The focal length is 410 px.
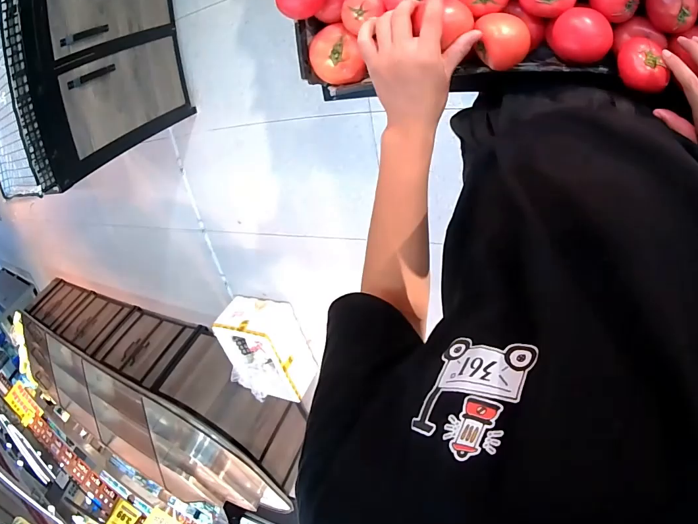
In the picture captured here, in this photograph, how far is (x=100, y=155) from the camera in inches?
54.93

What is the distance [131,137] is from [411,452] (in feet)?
5.79

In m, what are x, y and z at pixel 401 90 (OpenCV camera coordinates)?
(0.050, -0.181, 0.400)

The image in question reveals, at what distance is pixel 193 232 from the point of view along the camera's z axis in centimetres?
232.2

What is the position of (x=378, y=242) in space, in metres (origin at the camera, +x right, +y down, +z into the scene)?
(0.034, -0.023, 0.472)

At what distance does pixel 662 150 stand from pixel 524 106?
193mm

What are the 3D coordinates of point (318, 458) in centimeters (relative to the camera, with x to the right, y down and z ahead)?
(-2.7, 13.8, 26.4)

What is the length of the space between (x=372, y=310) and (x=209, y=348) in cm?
224.8

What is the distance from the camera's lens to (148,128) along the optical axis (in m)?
1.58

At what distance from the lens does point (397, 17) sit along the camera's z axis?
369mm

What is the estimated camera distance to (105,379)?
2638mm

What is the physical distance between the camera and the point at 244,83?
1.63 meters

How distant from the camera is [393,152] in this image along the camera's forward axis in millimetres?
445

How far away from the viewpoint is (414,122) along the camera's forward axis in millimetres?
419

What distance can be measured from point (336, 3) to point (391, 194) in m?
0.27

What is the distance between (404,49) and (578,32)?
0.19 metres

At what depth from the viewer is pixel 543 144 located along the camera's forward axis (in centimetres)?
34.5
